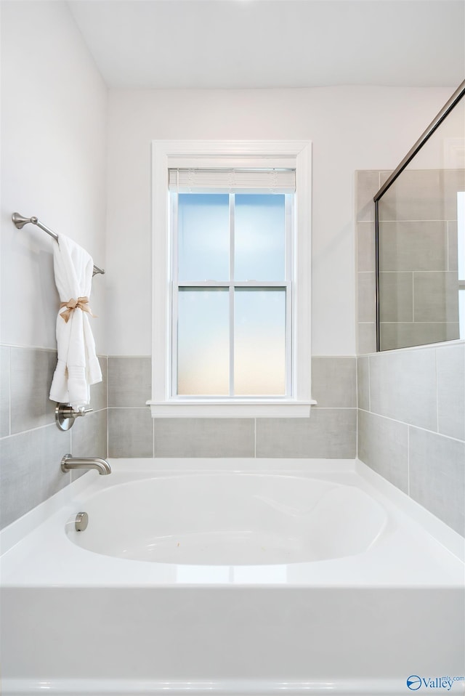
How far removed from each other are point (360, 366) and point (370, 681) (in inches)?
53.2

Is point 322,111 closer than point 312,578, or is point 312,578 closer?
point 312,578

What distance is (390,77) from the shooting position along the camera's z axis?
2.04 metres

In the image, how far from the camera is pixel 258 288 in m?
2.24

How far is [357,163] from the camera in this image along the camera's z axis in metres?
2.09

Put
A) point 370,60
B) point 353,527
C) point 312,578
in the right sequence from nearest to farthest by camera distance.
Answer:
point 312,578, point 353,527, point 370,60

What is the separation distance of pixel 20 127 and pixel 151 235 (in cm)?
87

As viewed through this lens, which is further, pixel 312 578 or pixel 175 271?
pixel 175 271

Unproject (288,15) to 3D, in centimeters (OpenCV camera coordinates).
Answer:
(24, -145, 168)

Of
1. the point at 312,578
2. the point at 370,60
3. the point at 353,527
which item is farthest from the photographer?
the point at 370,60

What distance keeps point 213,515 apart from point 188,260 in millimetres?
1403

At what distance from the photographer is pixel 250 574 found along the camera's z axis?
1.01 meters

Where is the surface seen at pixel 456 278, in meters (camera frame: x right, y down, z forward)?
(0.76, -0.24, 1.31)

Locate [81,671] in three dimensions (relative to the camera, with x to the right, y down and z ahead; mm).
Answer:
(-372, 794, 943)

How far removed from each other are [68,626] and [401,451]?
1241 mm

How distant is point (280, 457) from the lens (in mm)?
2059

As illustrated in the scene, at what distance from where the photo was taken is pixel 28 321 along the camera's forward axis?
52.2 inches

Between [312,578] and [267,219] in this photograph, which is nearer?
[312,578]

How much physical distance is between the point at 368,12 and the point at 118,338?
190 centimetres

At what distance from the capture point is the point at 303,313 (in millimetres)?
2082

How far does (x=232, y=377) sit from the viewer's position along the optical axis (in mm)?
2246

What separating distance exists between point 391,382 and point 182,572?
43.4 inches

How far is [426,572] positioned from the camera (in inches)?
40.7
